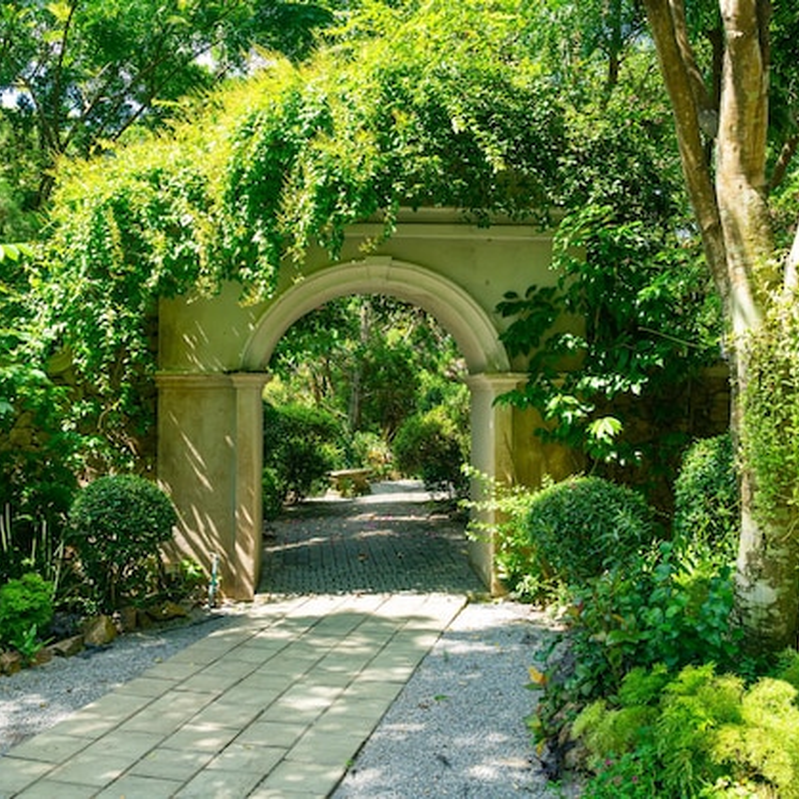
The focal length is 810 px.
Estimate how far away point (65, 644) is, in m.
5.73
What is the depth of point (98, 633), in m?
6.06
